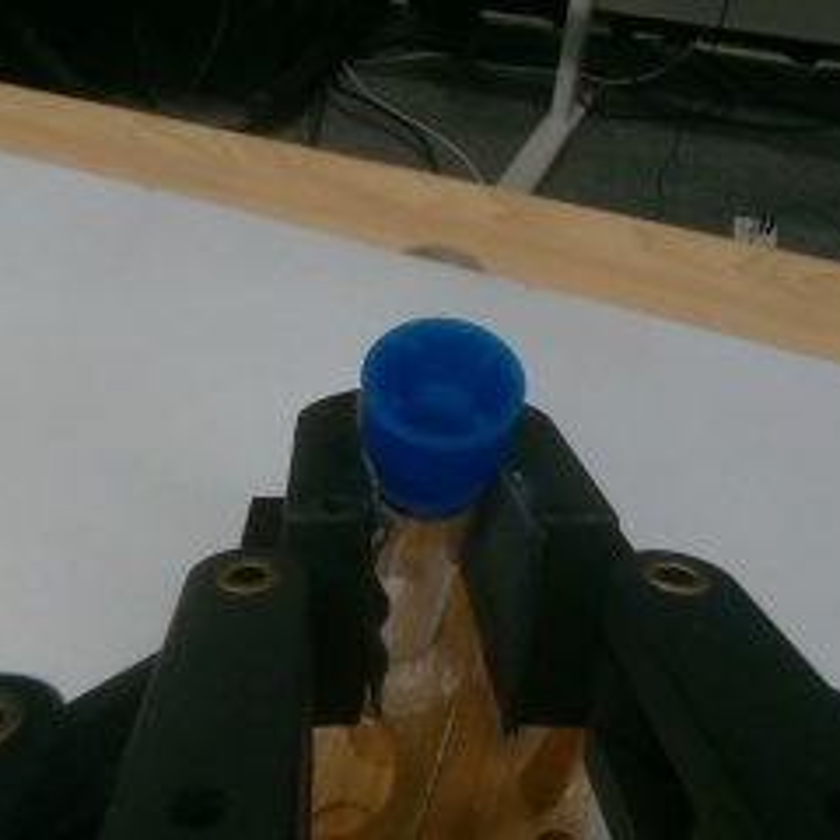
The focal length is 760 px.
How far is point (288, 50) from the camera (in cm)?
158.4
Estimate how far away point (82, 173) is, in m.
0.402
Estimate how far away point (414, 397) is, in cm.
8.7
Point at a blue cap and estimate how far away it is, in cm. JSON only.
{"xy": [442, 372], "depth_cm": 8.7}
